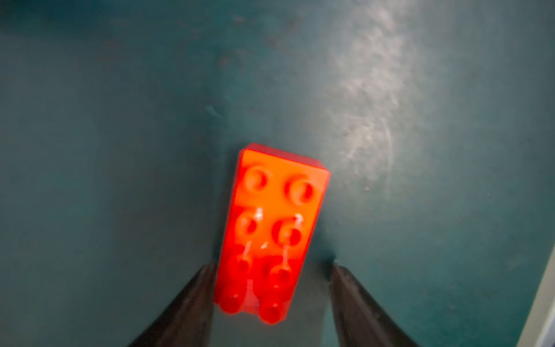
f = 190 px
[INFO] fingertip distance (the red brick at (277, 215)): 4.2 centimeters.
